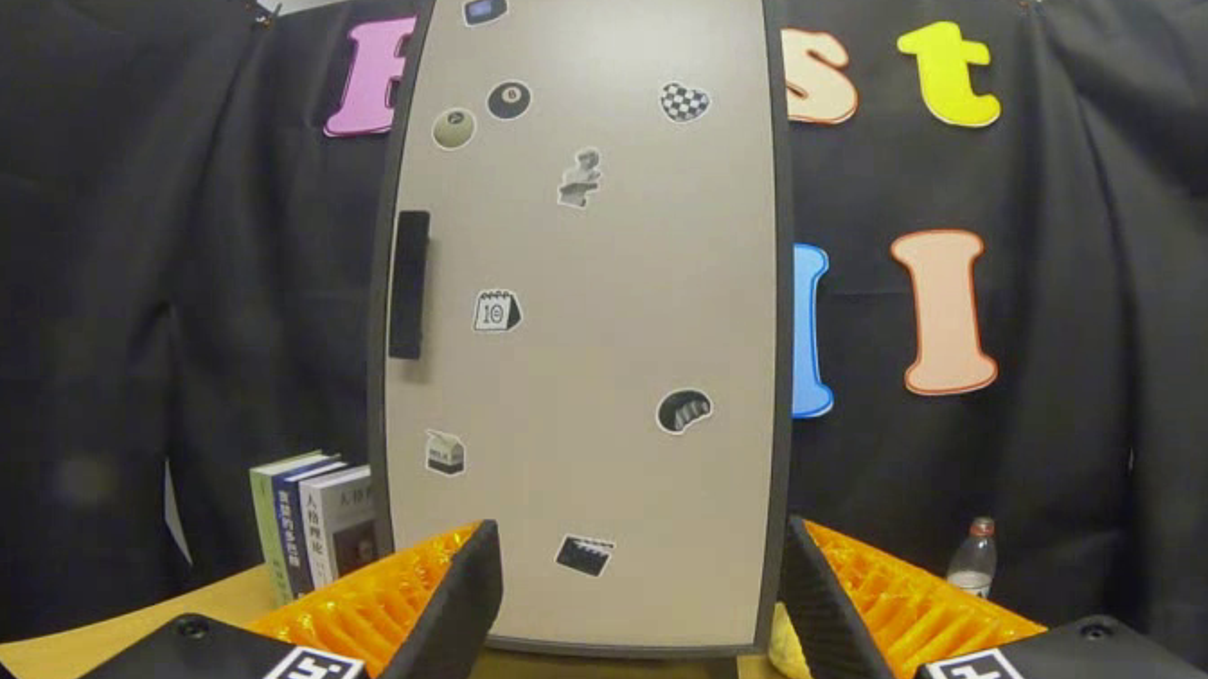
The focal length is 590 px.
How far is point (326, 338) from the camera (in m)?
0.970
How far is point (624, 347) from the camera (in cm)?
50.1
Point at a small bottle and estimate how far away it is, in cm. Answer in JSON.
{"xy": [971, 557], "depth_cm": 59.4}
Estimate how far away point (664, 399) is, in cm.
49.8
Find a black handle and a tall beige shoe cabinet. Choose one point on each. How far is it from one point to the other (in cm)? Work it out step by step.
Black handle: at (408, 282), depth ≈ 49.0 cm
Tall beige shoe cabinet: at (590, 311), depth ≈ 50.3 cm
Gap across the image ≈ 16.5 cm
Depth gap = 50.3 − 49.0 = 1.3 cm
Distance = √(gap across the image² + depth gap²) = √(16.5² + 1.3²) = 16.6 cm
